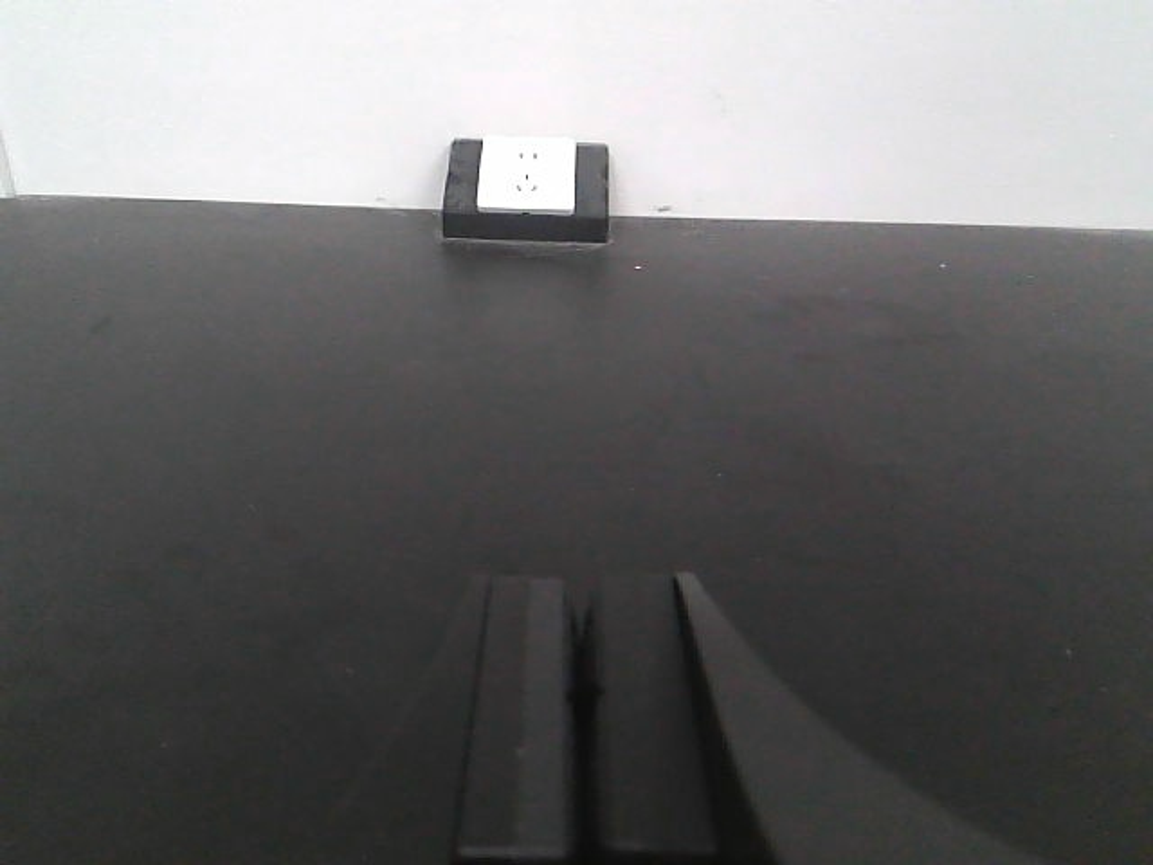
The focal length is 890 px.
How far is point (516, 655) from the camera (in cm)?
9.4
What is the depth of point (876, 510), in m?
0.433
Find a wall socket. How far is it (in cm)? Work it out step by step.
Location: (526, 172)
Edge pixels: (479, 173), (576, 176)
Size in the image = √((576 − 479)² + (176 − 173)²) = 97 px
Actual size ≈ 8.7 cm
Distance from the camera = focal length × actual size / size in the image = 890 × 8.7 / 97 = 79.8 cm
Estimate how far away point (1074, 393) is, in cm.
54.8
